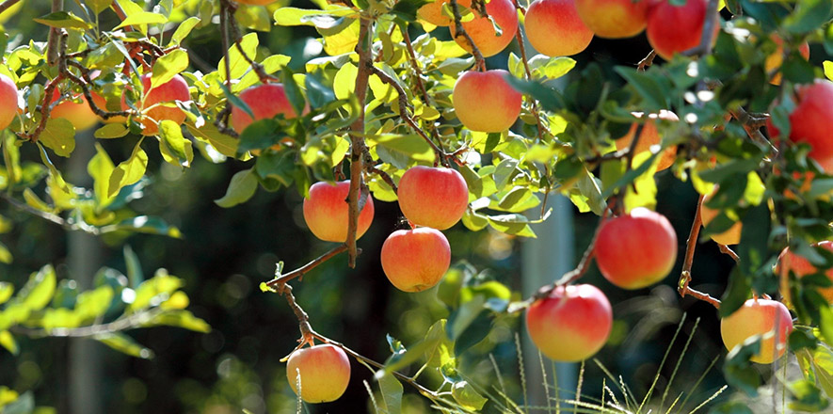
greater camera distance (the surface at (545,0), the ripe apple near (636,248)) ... The surface at (545,0)
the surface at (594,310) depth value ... 1.32m
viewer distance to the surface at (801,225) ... 1.26m
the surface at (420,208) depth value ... 1.60m
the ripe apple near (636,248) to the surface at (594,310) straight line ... 0.08m
